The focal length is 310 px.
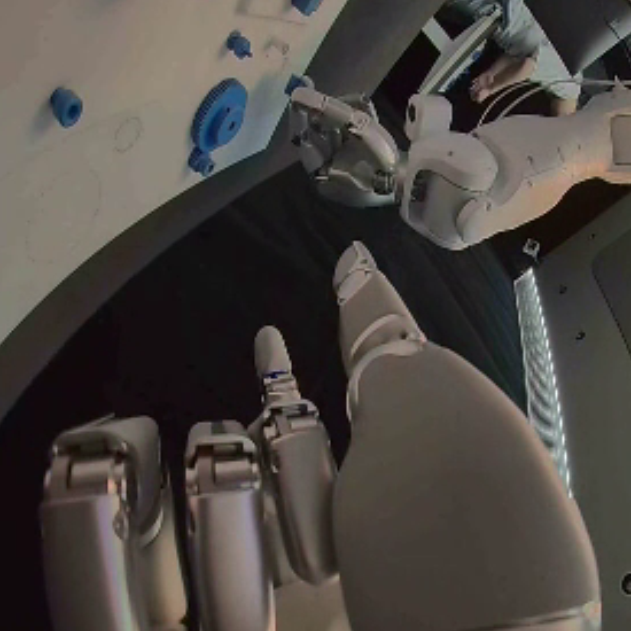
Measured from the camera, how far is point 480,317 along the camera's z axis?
171.4cm

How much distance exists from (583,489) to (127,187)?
1.87 m

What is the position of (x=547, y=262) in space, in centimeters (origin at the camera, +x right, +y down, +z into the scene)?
(225.1, -52.2, 254.3)

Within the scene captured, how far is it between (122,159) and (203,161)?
0.307 ft

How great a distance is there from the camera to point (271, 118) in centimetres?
38.2

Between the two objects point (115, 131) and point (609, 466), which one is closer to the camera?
point (115, 131)

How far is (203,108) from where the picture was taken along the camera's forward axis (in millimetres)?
243

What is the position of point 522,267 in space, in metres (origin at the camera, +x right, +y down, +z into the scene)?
(2.055, -0.474, 2.715)

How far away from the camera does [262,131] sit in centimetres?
39.0

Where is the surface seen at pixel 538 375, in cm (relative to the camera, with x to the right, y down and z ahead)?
(158.5, 28.4, 183.5)

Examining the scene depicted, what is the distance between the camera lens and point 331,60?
39.6 centimetres

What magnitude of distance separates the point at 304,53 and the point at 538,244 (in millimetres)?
3233

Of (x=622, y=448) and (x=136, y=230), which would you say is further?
(x=622, y=448)

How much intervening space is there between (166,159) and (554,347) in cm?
247.6

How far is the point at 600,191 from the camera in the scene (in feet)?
6.91

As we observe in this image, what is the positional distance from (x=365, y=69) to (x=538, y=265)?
3020mm

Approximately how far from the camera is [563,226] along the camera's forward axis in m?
2.45

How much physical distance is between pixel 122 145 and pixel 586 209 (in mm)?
3479

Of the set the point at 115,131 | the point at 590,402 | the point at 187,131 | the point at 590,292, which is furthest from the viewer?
the point at 590,292

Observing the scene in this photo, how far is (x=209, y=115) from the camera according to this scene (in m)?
0.25

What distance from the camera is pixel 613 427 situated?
1102 millimetres

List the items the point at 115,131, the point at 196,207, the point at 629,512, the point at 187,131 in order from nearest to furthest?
1. the point at 115,131
2. the point at 187,131
3. the point at 196,207
4. the point at 629,512

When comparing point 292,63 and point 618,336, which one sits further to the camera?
point 618,336
